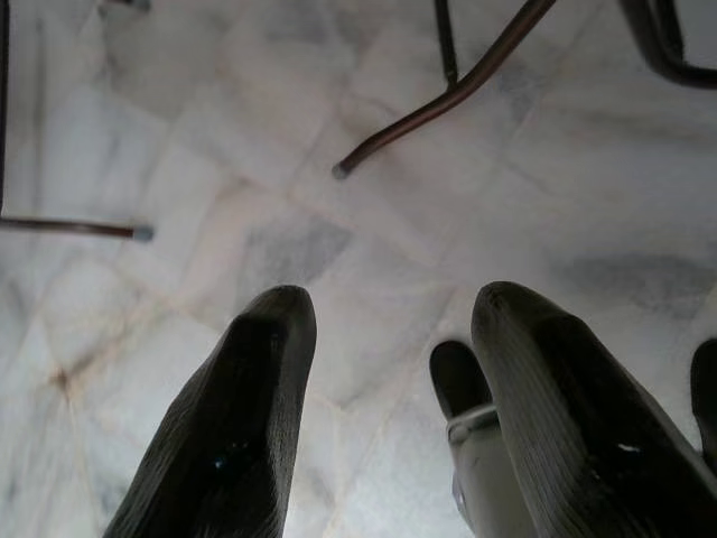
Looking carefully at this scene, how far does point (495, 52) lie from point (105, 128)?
2.541 feet

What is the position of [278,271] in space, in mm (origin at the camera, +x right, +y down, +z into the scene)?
(-140, 4, 764)

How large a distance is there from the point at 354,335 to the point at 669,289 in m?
0.445

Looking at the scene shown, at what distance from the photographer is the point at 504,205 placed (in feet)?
2.236

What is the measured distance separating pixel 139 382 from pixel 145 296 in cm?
15.3

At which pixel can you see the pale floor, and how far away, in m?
(224, 167), 0.830 m

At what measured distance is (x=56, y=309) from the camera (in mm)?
872

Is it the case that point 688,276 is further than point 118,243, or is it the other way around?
point 118,243

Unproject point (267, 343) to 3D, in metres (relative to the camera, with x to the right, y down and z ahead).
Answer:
(-0.015, 0.011, 0.070)

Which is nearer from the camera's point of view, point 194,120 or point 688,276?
point 688,276

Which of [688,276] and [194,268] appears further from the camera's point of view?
[194,268]

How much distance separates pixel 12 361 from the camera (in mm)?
884

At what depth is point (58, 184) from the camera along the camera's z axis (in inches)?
35.74

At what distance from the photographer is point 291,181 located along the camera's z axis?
791 millimetres

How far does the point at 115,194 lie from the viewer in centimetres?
87.3

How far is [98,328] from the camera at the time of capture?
84.3 cm

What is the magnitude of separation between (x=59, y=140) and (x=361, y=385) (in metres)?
0.786

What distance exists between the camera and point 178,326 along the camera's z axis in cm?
80.0
